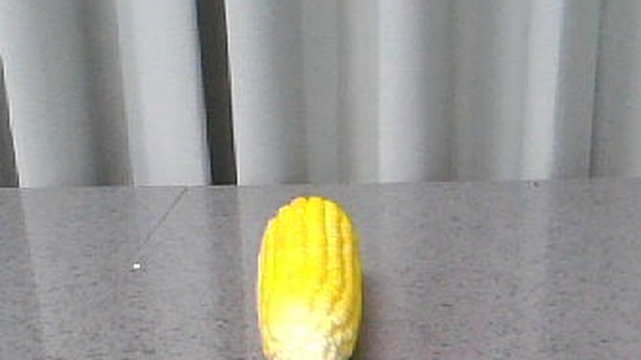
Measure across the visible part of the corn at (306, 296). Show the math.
Real size ≈ 4.6 cm
Edges: (257, 296), (362, 296)
Size in pixels = 362 - 257 = 105 px
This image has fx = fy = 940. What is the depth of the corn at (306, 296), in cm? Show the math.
Distance from the camera = focal length · real size / size in pixels = 940 · 4.6 / 105 = 41.2 cm
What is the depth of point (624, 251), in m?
0.559
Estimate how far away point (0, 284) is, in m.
0.533
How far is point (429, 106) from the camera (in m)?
0.715
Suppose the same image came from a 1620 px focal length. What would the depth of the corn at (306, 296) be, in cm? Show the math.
Distance from the camera = focal length · real size / size in pixels = 1620 · 4.6 / 105 = 71.0 cm
